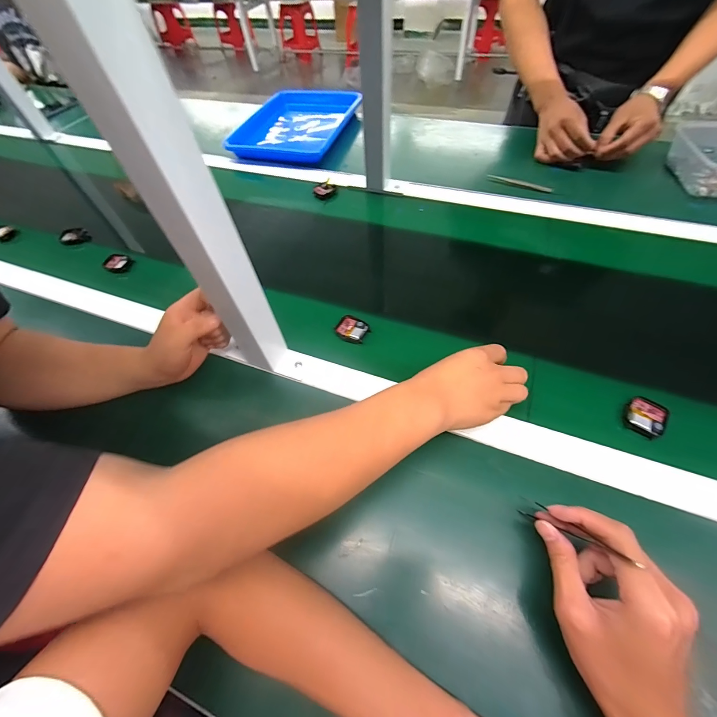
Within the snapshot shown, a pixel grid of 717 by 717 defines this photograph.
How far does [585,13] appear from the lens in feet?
2.023

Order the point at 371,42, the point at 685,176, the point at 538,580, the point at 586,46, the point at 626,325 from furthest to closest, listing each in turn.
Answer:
the point at 626,325 > the point at 586,46 > the point at 685,176 > the point at 371,42 > the point at 538,580

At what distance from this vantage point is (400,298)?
917mm

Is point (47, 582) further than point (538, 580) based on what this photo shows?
No

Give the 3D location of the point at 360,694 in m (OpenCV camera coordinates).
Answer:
(0.001, 0.241, 0.235)

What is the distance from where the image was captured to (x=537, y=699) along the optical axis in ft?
0.857

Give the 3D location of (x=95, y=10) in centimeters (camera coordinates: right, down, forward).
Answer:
(-13.1, -17.3, 16.3)

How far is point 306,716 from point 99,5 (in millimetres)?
475

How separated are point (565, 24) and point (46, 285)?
996 millimetres

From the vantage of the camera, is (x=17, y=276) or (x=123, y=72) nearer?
(x=123, y=72)

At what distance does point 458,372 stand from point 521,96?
845mm

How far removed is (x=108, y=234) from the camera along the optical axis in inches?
42.69

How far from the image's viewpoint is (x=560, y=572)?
0.261 m

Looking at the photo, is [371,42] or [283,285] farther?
[283,285]

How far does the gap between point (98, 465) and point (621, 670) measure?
0.357 metres

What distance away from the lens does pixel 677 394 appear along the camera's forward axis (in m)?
1.305

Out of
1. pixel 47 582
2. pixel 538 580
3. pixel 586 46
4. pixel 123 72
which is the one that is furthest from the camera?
pixel 586 46

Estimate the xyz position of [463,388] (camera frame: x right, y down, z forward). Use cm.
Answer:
(10.1, 2.9, 31.5)

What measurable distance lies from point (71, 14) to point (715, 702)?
1.959 ft

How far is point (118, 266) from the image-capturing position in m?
0.578

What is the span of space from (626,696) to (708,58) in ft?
3.007

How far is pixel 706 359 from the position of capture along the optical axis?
1.202 metres

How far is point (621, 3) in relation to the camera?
0.594m
